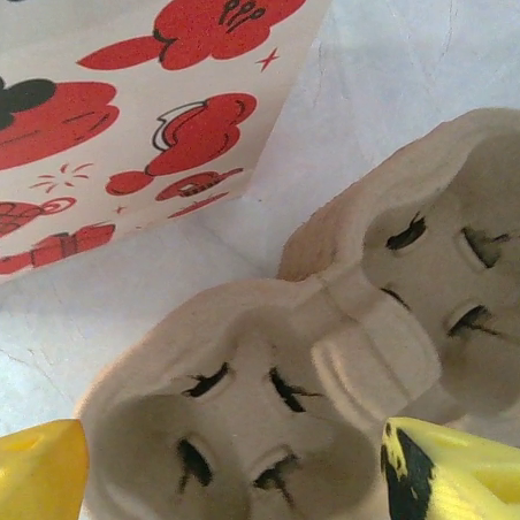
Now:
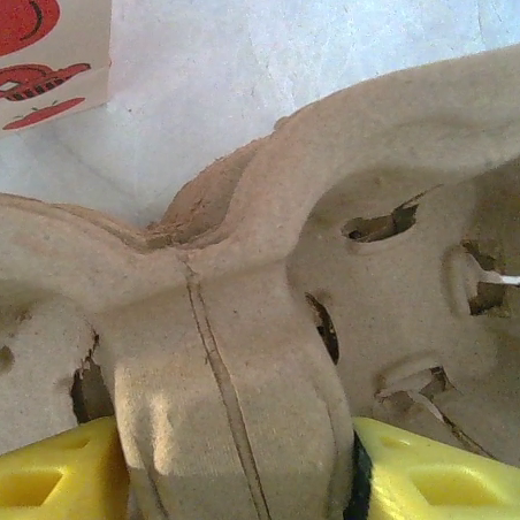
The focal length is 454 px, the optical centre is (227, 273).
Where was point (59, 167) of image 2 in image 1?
[204, 246]
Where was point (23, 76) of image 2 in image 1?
[199, 179]
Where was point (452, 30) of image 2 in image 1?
out of view
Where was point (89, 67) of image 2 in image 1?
[241, 170]
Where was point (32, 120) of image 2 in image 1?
[188, 210]
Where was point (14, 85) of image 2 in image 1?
[190, 186]
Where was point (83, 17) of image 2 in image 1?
[252, 139]
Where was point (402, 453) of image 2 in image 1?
on the gripper
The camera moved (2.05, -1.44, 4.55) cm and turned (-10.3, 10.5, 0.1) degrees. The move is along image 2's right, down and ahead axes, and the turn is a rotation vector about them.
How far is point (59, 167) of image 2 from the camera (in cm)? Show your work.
Match in image 1: (204, 246)
Lens distortion: small
Without the rotation = (204, 246) rotated by (10.3, -10.5, -0.1) degrees = (117, 160)
Disparity in x = 117 - 59 = 58 px
Pixels from centre = 117 - 227 = -110 px
Depth = (focal length * move right - pixels from centre * move ahead) / disparity = (454 * 2.05 - (-110) * 4.55) / 58 = (930.7 - (-500.5)) / 58 = 1431.2 / 58 = 24.7 cm
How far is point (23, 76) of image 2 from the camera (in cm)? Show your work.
Match in image 1: (199, 179)
Lens distortion: small
Without the rotation = (199, 179) rotated by (10.3, -10.5, -0.1) degrees = (109, 85)
Disparity in x = 109 - 23 = 86 px
Pixels from centre = 109 - 227 = -118 px
Depth = (focal length * move right - pixels from centre * move ahead) / disparity = (454 * 2.05 - (-118) * 4.55) / 86 = (930.7 - (-536.9)) / 86 = 1467.6 / 86 = 17.1 cm
